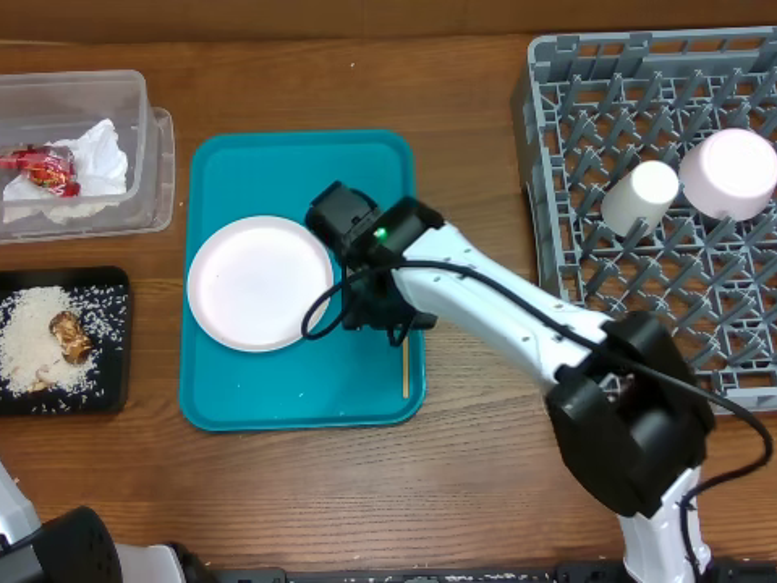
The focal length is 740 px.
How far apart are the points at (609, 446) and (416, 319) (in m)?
0.34
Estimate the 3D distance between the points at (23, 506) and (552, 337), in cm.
34.2
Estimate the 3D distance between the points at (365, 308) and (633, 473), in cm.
36.3
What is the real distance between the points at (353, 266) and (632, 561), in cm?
36.5
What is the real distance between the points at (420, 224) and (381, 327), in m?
0.21
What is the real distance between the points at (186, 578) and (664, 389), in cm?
45.9
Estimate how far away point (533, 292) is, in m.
0.54
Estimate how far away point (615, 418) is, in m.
0.48
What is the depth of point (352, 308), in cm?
78.9
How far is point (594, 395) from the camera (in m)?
0.47
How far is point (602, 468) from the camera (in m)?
0.48
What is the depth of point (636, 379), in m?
0.54
